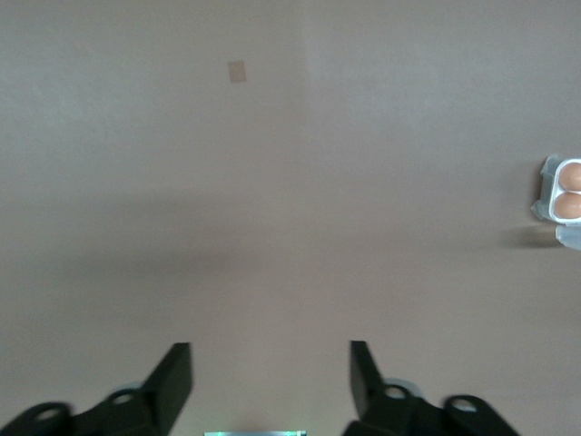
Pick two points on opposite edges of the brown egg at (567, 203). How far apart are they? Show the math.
Real size ≈ 3.8 cm
Edge pixels: (567, 193), (567, 218)
Size in the image = 218 − 193 = 25 px
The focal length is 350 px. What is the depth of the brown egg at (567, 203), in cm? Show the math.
Depth = focal length × real size ÷ size in the image = 350 × 3.8 ÷ 25 = 53.2 cm
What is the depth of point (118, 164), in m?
0.539
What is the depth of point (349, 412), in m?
0.654
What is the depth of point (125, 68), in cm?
50.7
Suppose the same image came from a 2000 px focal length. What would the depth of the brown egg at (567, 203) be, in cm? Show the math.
Depth = focal length × real size ÷ size in the image = 2000 × 3.8 ÷ 25 = 304.0 cm
